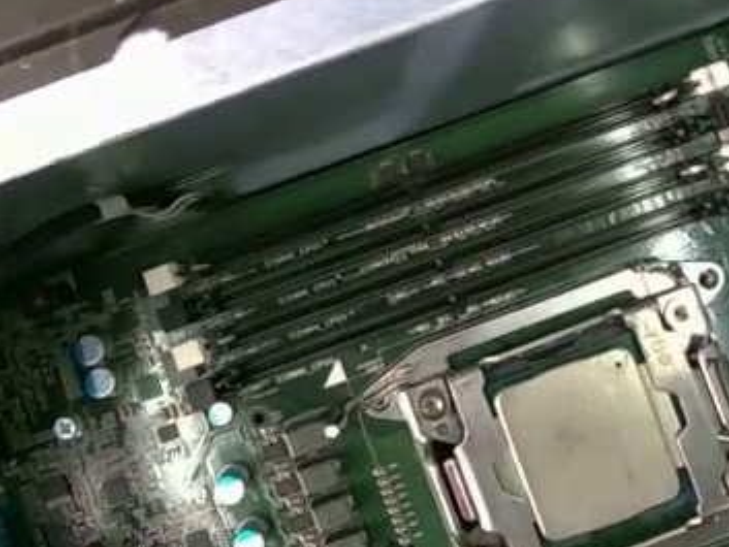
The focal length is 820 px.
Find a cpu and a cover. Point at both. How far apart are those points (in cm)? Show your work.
Cpu: at (591, 438), depth ≈ 21.0 cm
Cover: at (463, 490), depth ≈ 21.5 cm
Offset in the image plane ≈ 3.5 cm
Depth offset = 21.5 − 21.0 = 0.5 cm
Straight-line distance = √(offset in the image plane² + depth offset²) = √(3.5² + 0.5²) = 3.5 cm
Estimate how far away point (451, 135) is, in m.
0.22
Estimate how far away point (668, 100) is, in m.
0.21
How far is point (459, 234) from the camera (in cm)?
22.0
